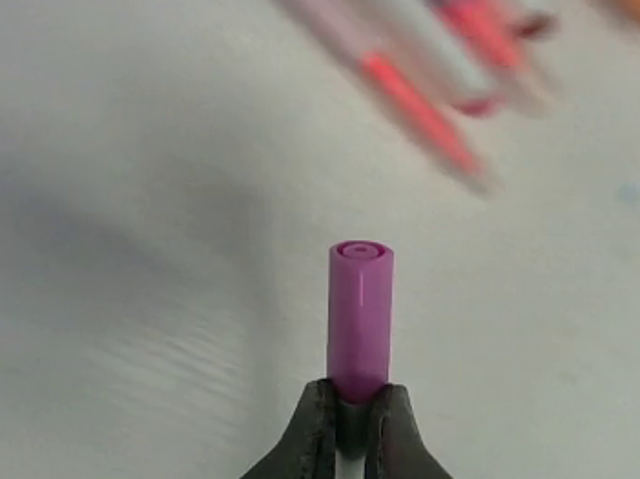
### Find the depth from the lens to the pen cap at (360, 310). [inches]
5.2 in

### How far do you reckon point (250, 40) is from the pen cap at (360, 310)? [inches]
3.1 in

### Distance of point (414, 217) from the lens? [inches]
7.9 in

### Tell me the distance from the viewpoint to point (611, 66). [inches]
8.1 in

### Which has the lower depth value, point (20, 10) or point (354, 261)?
Point (354, 261)

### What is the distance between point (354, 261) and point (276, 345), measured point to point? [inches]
3.0 in

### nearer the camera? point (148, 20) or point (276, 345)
Point (148, 20)

